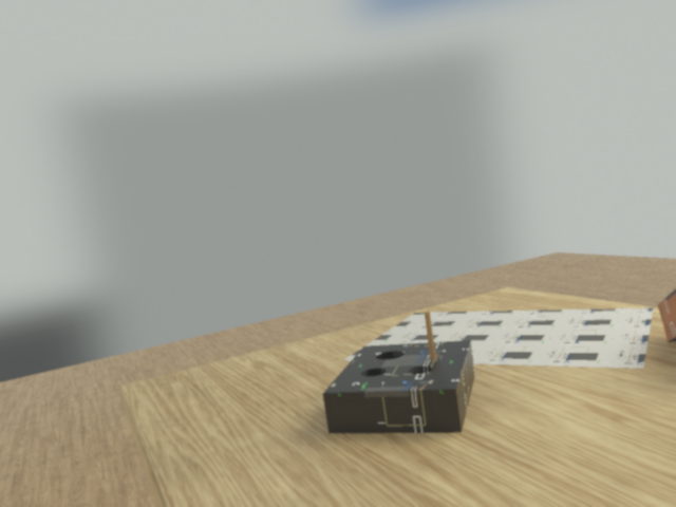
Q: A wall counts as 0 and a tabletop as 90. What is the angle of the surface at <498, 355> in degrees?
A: 90°
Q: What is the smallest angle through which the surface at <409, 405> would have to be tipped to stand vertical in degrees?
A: 0°
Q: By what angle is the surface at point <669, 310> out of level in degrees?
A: 90°
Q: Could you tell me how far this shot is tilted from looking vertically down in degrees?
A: 84°
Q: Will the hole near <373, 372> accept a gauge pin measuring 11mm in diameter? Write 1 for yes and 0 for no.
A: 1
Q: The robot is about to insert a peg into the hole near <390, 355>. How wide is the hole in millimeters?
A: 26mm
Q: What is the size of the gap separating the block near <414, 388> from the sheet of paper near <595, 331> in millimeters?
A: 30mm
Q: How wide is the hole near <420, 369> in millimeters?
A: 20mm
